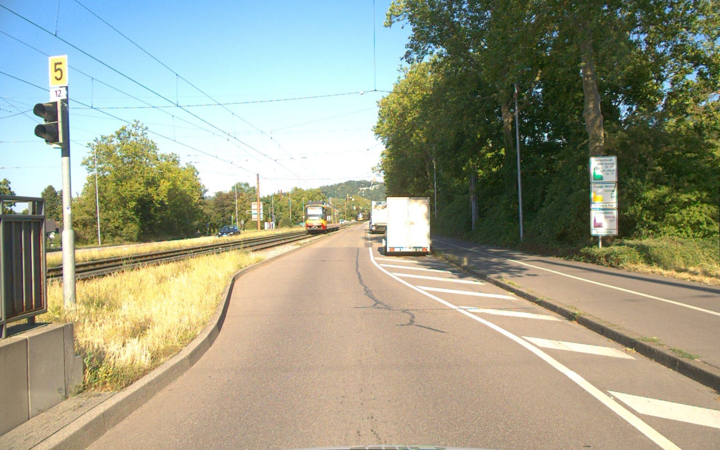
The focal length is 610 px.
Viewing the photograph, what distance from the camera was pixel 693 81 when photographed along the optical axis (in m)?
25.8

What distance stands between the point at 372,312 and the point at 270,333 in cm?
255

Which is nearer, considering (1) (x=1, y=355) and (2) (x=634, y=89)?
(1) (x=1, y=355)

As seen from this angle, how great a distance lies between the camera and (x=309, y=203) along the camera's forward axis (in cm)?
7308

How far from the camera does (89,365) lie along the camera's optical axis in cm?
508

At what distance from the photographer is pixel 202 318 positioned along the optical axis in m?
8.47

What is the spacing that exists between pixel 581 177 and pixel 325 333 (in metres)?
15.1

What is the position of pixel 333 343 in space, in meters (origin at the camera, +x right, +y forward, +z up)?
(-0.41, 7.72, -1.48)

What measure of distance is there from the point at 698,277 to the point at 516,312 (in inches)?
202

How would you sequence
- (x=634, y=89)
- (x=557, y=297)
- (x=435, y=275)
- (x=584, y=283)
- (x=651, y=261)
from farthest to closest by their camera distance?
(x=634, y=89)
(x=435, y=275)
(x=651, y=261)
(x=584, y=283)
(x=557, y=297)

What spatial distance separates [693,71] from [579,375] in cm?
2118

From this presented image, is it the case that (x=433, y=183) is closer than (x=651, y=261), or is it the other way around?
(x=651, y=261)

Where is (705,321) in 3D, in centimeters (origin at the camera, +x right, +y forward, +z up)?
(450, 802, -127)

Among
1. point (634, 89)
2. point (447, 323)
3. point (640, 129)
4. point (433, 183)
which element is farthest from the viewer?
point (433, 183)

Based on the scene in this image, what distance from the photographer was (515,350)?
718 cm

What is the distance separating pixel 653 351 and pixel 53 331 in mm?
6217

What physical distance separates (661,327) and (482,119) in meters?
28.9

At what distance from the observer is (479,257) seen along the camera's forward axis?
22.5m

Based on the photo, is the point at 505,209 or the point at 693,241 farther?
the point at 505,209

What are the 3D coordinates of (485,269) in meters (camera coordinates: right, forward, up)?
(3.49, 17.72, -1.33)

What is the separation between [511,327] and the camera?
28.7 feet

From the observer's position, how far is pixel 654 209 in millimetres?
18329

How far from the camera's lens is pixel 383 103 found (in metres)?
58.0
